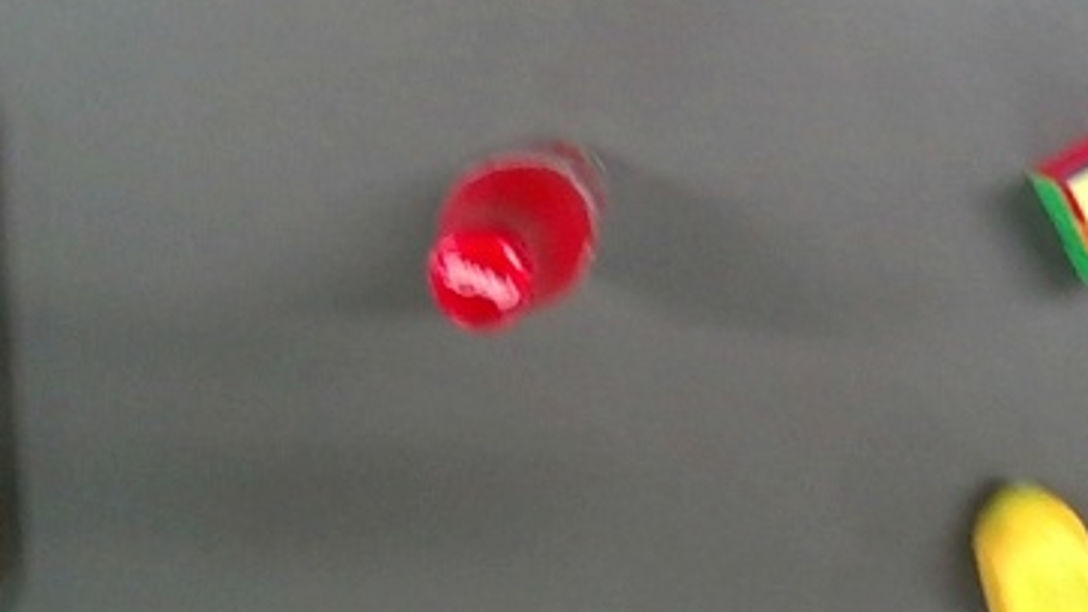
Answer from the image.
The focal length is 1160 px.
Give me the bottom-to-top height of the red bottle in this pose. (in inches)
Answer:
7.2
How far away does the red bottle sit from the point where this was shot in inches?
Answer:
13.6
